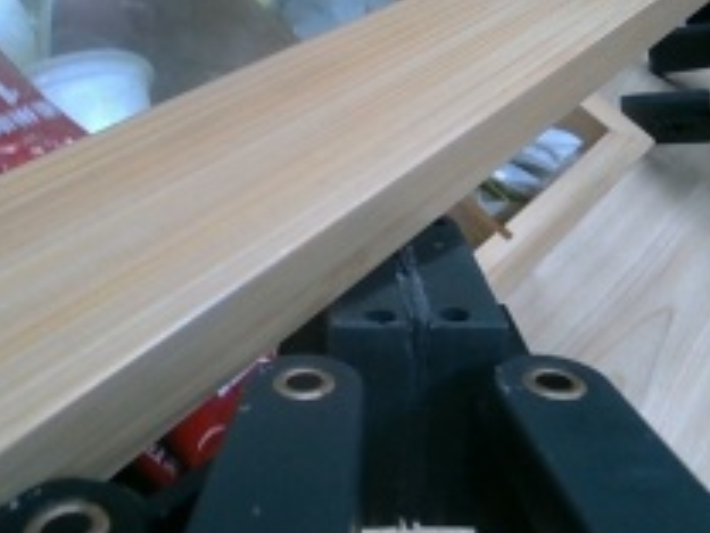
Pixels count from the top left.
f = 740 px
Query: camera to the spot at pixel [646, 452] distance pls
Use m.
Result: 0.064
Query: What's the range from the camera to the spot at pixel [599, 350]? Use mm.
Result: 279
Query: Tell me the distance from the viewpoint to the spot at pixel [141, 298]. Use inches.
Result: 2.7
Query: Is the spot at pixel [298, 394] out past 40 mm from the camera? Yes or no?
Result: Yes.
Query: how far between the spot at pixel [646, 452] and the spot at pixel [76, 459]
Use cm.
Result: 4.9
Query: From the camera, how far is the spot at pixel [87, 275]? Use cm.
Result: 7.1
